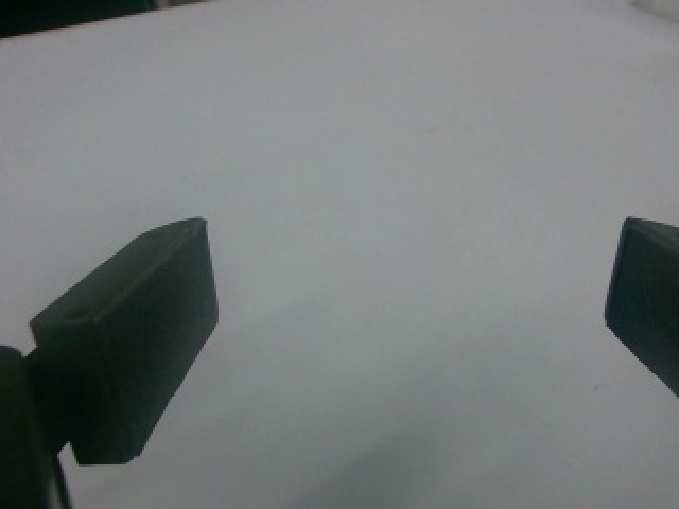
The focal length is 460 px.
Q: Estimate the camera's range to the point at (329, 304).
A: The depth is 17.8 centimeters.
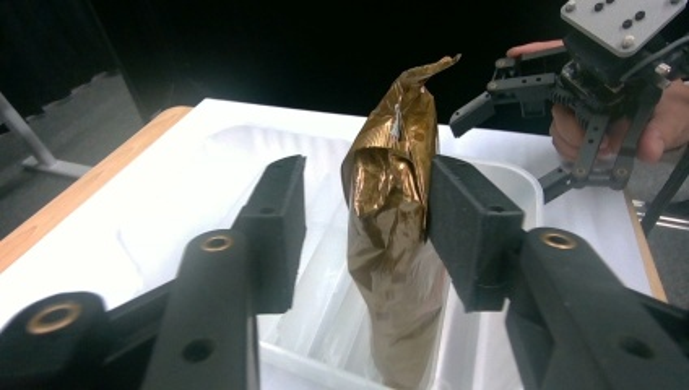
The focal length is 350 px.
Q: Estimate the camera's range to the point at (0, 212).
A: The depth is 135.2 centimeters.
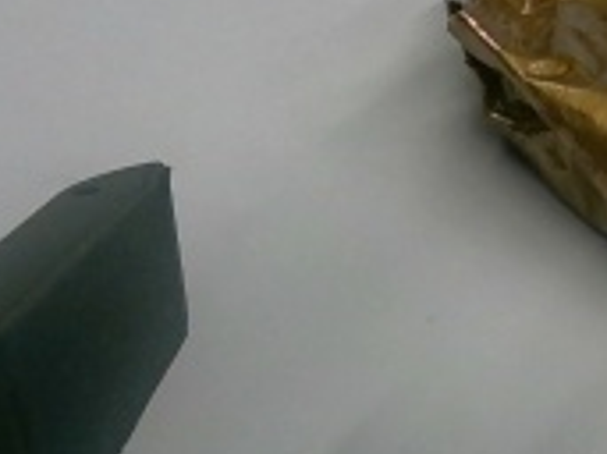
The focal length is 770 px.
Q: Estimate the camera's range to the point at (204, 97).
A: The depth is 18.6 centimeters.
